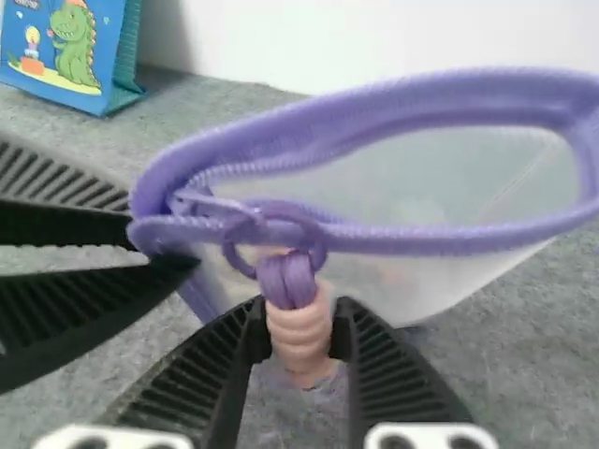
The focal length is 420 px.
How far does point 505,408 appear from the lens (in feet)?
0.804

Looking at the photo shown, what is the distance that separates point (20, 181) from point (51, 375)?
0.210 meters

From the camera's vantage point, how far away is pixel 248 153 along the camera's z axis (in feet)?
0.321

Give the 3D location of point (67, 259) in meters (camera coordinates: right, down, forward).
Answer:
(-0.194, 0.028, 0.342)

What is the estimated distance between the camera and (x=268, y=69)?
532mm

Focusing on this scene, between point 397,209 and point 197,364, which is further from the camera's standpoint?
point 397,209

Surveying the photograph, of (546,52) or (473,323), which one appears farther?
(546,52)

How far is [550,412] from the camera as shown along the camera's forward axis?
0.242 meters

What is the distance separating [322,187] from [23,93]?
17.78 inches

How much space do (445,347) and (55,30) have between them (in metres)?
0.541

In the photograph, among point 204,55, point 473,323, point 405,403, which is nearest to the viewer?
point 405,403

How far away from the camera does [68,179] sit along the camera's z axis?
120 mm

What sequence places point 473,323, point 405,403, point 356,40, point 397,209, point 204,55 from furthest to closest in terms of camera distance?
1. point 204,55
2. point 356,40
3. point 397,209
4. point 473,323
5. point 405,403

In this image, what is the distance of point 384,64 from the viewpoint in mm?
466

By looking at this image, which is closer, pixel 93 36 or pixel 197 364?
pixel 197 364

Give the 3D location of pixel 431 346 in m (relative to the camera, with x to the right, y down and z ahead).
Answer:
(0.080, 0.079, 0.275)

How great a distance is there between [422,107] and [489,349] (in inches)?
8.65

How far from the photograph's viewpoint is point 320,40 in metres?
0.479

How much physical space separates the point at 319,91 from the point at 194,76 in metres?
0.185

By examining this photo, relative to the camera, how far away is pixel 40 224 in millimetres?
112

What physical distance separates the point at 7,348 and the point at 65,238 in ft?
0.114

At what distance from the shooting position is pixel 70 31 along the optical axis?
1.602ft

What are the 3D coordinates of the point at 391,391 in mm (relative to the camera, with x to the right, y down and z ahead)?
(17, 35, 88)
